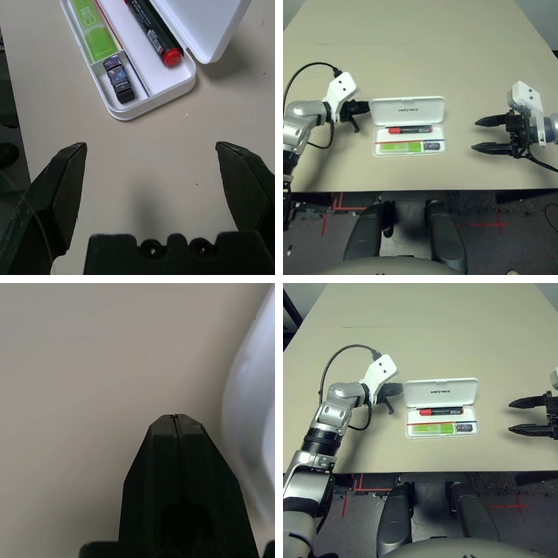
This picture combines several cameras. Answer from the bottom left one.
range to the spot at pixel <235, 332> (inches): 6.9
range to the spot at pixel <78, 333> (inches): 7.6
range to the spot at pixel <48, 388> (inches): 7.1
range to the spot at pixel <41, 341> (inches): 7.7
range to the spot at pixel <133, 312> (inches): 7.5
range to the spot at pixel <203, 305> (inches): 7.3
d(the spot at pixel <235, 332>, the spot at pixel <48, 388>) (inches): 4.2
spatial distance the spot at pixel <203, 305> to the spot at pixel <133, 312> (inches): 1.6
